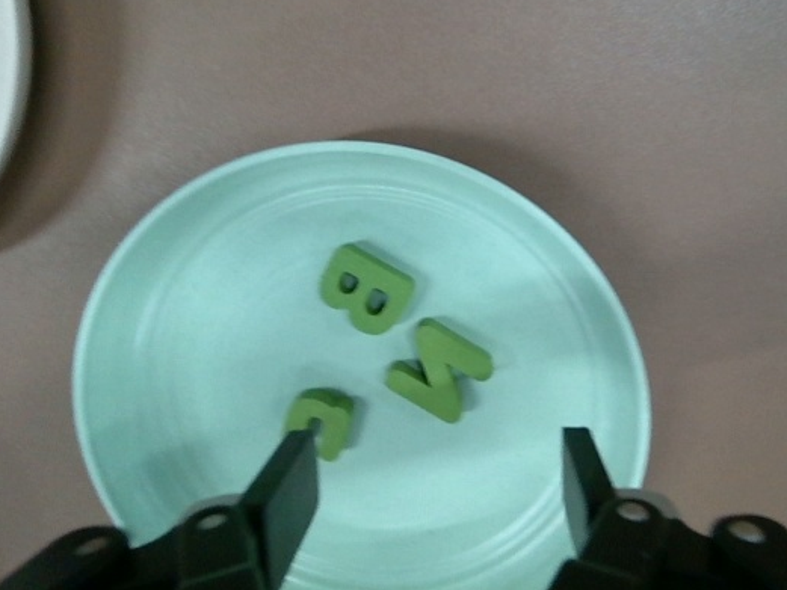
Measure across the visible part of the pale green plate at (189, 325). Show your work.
True size ~ 18.6 cm
Edge pixels: (73, 368), (644, 368)
Size in pixels = 644 - 73 = 571 px
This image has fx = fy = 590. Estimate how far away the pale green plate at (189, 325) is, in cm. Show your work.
Depth = focal length * true size / size in pixels = 590 * 18.6 / 571 = 19.2 cm
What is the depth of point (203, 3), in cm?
19.2
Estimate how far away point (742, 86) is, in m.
0.194
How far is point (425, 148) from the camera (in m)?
0.201
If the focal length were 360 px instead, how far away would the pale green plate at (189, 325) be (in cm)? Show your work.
Depth = focal length * true size / size in pixels = 360 * 18.6 / 571 = 11.7 cm
